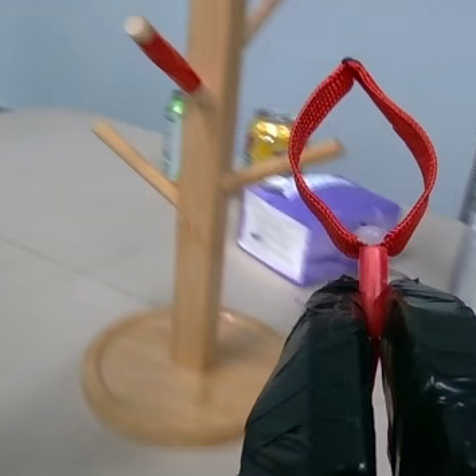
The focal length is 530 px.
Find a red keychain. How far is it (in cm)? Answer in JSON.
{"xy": [370, 256], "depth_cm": 9.7}
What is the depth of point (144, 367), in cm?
30.7
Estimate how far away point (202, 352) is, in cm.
30.1
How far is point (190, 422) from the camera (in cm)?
27.9
